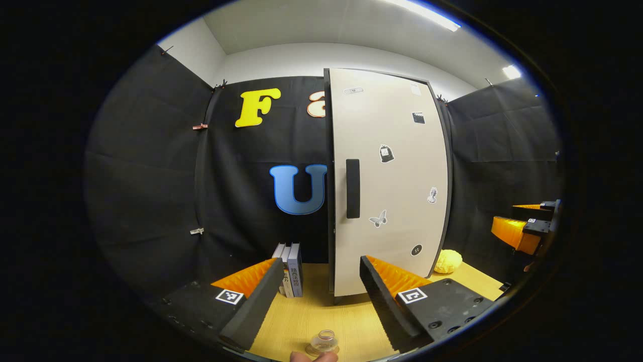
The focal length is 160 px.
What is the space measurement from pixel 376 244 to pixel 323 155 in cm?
62.0

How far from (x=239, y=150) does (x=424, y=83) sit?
989 millimetres

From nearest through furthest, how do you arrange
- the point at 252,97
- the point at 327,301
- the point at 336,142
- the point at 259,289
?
1. the point at 259,289
2. the point at 336,142
3. the point at 327,301
4. the point at 252,97

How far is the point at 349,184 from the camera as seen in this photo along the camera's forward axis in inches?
14.84

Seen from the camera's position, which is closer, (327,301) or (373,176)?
(373,176)

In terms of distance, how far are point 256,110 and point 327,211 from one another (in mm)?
817

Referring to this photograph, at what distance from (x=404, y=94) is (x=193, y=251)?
1.31 metres

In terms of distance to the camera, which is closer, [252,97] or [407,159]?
[407,159]

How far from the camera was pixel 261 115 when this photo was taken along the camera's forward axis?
0.86 metres

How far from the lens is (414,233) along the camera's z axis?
39.8 cm

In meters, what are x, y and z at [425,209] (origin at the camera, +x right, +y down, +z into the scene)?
(0.309, 0.092, 0.397)

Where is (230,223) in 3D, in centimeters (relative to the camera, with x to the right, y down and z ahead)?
(-54.8, 28.4, 84.3)

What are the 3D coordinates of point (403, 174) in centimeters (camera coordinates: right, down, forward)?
(22.4, -2.4, 39.3)

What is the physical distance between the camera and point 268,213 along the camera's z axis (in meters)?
0.86

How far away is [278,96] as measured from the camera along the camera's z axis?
868 millimetres

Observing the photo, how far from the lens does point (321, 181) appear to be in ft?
2.84

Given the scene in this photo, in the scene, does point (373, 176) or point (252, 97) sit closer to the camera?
point (373, 176)

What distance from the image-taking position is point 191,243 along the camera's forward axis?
2.108 feet

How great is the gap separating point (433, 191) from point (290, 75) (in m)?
1.16

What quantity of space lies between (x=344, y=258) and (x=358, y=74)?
63.0 cm

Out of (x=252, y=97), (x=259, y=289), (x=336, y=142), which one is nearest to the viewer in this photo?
(x=259, y=289)

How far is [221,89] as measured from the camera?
0.81 m

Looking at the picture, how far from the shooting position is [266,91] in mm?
858
